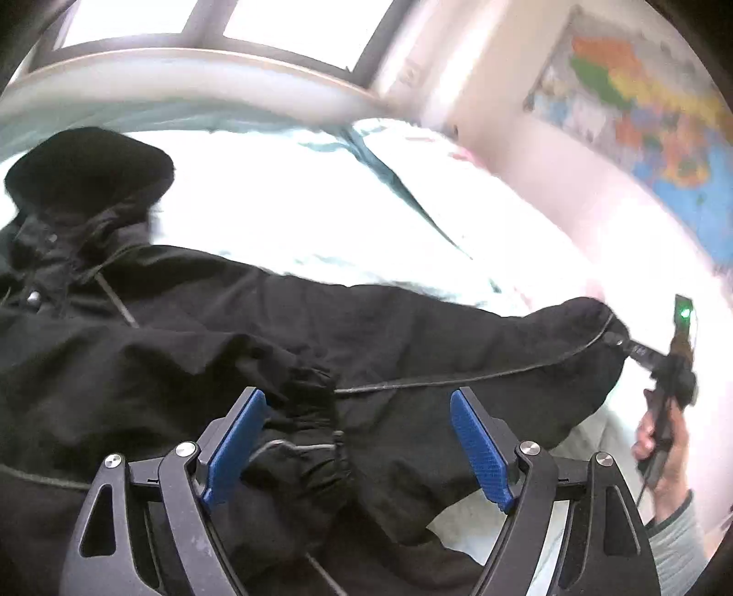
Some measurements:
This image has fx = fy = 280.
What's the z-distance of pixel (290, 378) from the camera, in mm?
178 mm.

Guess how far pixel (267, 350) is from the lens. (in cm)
18.4 cm.

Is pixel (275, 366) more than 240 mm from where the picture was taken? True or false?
False.

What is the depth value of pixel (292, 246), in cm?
31.1 cm.

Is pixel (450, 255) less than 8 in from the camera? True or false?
False.

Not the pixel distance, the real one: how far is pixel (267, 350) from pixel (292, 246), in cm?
16.3 cm.

